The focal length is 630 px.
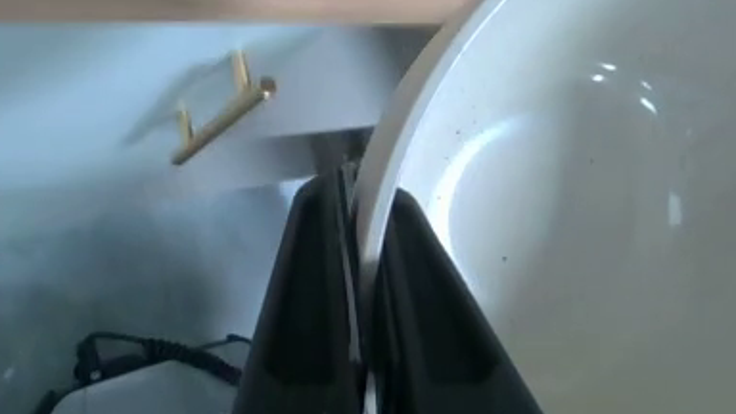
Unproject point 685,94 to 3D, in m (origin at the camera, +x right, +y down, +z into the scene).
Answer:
(0.080, -0.028, 0.167)

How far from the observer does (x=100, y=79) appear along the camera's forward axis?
29.1 cm

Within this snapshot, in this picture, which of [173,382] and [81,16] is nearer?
[81,16]

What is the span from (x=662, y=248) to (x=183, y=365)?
767 mm

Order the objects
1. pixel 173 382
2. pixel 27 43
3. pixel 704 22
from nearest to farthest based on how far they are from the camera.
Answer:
pixel 704 22, pixel 27 43, pixel 173 382

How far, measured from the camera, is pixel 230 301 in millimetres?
1032

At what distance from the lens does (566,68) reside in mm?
160

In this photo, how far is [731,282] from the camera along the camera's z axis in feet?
0.56

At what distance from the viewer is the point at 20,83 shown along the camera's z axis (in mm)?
265

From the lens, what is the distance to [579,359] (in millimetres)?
172

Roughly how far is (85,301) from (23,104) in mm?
668

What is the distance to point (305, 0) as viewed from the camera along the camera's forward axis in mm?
249

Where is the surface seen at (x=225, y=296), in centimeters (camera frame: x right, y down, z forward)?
(-24.1, 14.8, 102.6)

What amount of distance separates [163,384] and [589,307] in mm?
739

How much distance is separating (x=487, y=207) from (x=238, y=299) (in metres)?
0.93

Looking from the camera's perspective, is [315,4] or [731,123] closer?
[731,123]

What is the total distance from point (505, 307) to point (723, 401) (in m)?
0.06

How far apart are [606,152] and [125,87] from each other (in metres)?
0.24

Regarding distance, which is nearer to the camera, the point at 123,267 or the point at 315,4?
the point at 315,4

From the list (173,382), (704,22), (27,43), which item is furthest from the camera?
(173,382)

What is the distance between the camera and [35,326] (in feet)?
2.75

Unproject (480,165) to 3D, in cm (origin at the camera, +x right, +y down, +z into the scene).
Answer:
(2.8, -1.1, 16.4)

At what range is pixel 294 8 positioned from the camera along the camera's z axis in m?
0.25
